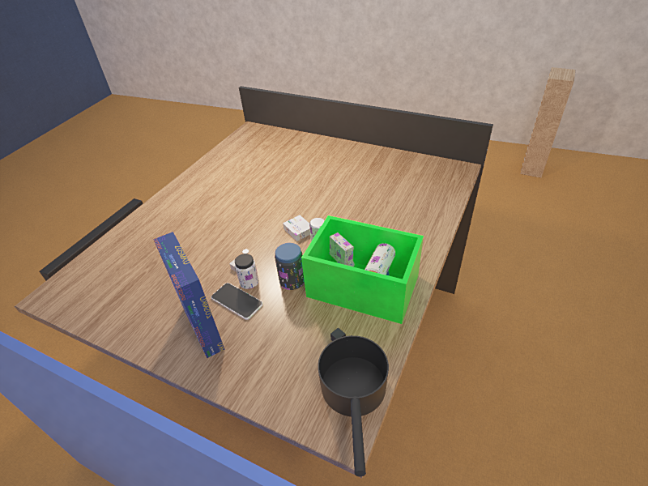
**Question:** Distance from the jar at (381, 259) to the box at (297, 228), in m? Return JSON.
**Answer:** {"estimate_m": 0.4}

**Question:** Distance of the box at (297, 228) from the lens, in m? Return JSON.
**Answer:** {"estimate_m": 1.5}

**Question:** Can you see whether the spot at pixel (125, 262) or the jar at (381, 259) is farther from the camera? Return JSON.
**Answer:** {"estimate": "spot at pixel (125, 262)"}

